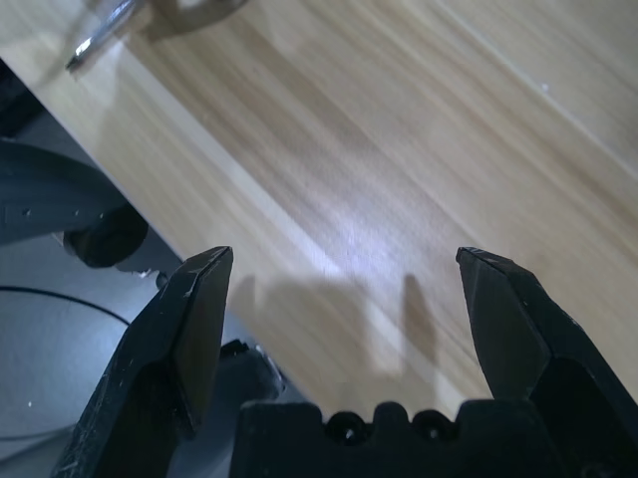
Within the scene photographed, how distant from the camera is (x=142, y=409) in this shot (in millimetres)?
74

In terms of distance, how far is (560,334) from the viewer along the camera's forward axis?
81 mm

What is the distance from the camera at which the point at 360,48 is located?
0.681ft

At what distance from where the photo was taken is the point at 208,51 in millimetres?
213

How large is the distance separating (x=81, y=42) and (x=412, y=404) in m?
0.257

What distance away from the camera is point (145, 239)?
0.517 metres

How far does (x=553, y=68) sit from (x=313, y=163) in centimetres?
13.1

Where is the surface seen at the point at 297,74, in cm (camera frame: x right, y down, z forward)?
(-0.9, -8.6, 20.8)

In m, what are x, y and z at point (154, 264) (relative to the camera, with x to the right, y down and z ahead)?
(-0.246, 0.041, 0.606)

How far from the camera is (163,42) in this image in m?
0.215

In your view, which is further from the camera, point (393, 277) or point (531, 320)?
point (393, 277)

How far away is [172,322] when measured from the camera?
0.087 meters

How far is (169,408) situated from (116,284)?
80.9 cm

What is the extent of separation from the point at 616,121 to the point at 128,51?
10.06 inches

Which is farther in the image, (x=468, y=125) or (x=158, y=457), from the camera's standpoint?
(x=468, y=125)

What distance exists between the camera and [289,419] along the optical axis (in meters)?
0.060

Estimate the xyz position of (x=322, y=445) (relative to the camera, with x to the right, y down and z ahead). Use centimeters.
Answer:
(0.1, 3.0, 5.6)

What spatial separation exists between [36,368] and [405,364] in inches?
34.82

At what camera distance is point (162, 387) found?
0.266 feet

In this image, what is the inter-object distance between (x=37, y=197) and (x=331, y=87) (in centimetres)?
29.7

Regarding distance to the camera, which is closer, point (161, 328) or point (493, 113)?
point (161, 328)
